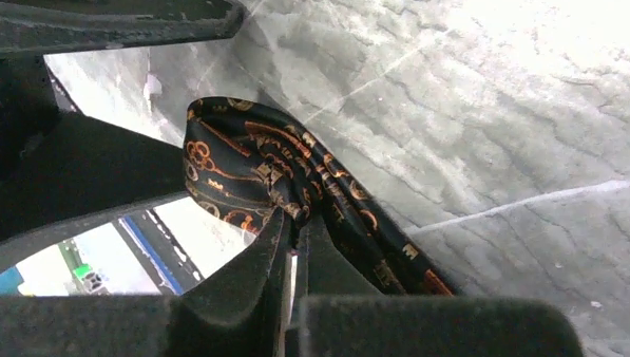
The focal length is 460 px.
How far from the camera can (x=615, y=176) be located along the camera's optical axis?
3.14 inches

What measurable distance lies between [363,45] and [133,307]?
0.089 metres

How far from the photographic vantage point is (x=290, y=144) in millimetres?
142

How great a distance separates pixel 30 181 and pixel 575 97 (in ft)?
0.611

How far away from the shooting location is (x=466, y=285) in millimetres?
121

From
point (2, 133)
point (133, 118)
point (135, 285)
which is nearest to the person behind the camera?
point (2, 133)

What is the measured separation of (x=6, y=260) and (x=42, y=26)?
0.348ft

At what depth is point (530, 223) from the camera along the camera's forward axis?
9.8cm

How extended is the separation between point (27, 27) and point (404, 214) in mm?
104

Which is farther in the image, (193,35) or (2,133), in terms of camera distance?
(2,133)

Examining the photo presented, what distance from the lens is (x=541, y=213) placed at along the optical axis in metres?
0.094

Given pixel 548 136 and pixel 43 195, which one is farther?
pixel 43 195

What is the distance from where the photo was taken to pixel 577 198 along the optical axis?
0.087m

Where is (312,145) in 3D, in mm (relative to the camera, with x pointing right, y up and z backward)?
(-1, 10, -139)

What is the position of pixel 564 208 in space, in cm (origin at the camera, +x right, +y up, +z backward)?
(4.9, -0.6, -9.0)

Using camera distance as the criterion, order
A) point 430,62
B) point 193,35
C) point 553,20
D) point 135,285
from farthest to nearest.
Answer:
point 135,285, point 193,35, point 430,62, point 553,20

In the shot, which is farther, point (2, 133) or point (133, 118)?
point (133, 118)

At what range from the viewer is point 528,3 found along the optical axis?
76 millimetres

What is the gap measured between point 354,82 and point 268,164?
0.040m

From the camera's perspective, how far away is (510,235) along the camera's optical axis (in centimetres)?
10.3

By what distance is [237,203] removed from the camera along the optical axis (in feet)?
0.494

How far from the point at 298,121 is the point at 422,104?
49 mm

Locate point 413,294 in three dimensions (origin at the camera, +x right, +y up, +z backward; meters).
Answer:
(0.028, -0.033, -0.131)
